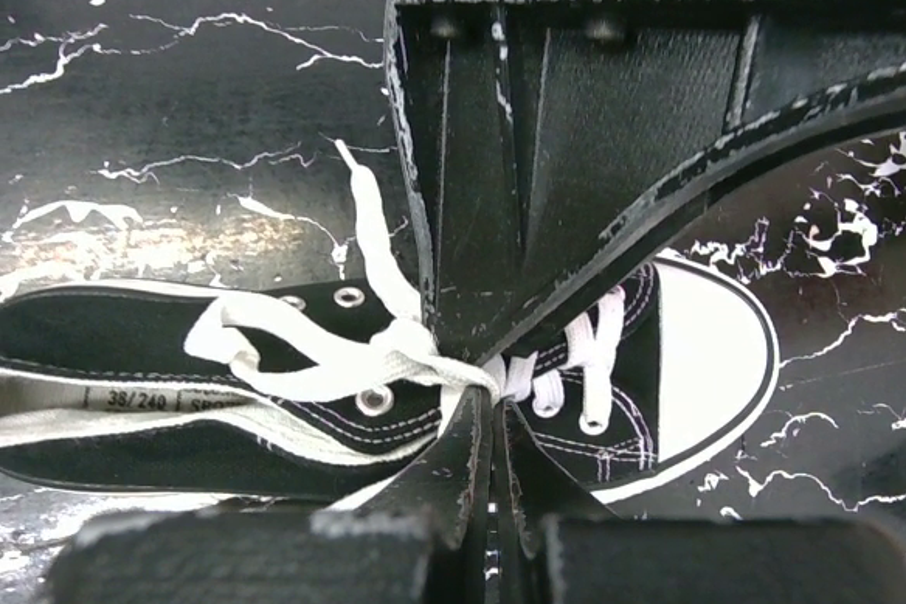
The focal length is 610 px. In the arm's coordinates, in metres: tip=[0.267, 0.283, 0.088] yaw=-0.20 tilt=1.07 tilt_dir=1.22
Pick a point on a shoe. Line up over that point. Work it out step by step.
Shoe: pixel (137, 385)
Spot straight below the gripper: (492, 413)
Gap right in the picture ≈ -0.083 m
Gap up in the picture ≈ 0.007 m
Picture right, in the arm's axes = (cos(yaw), sin(yaw)) = (cos(-0.20), sin(-0.20)) = (0.980, -0.199)
Picture up, in the arm's axes = (-sin(yaw), cos(yaw)) = (0.199, 0.980)
Move = gap right × picture right + gap up × picture up = -0.083 × (0.980, -0.199) + 0.007 × (0.199, 0.980) = (-0.080, 0.023) m
Goal = tip + move = (0.267, 0.283) + (-0.080, 0.023) = (0.187, 0.306) m
Distance to move = √((-0.080)² + 0.023²) = 0.083 m
Lined up already (within 0.02 m)? 0.083 ≥ 0.02, so no
